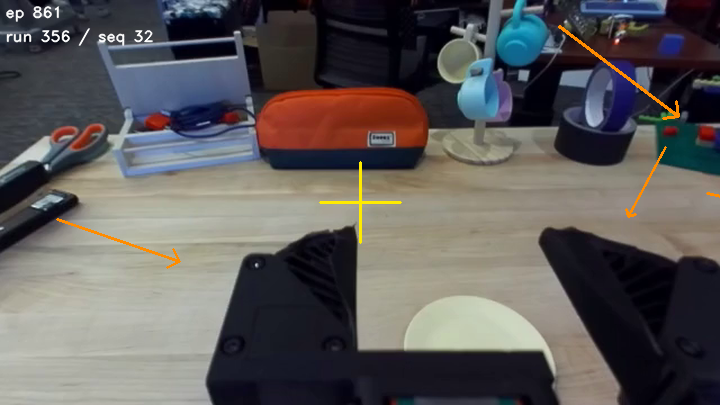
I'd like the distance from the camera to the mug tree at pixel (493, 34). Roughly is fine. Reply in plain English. Estimated at 0.51 m.
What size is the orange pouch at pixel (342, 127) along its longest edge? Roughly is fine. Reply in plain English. Somewhere around 0.23 m.
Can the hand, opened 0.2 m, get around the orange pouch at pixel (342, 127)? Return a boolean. true
